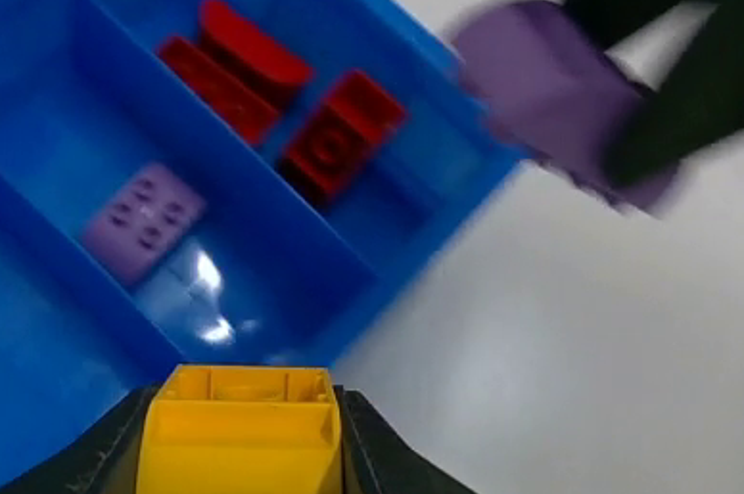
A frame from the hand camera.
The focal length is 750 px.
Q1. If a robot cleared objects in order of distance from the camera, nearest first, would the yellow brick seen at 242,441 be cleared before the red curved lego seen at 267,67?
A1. yes

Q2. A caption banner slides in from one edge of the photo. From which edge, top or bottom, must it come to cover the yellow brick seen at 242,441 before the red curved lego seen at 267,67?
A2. bottom

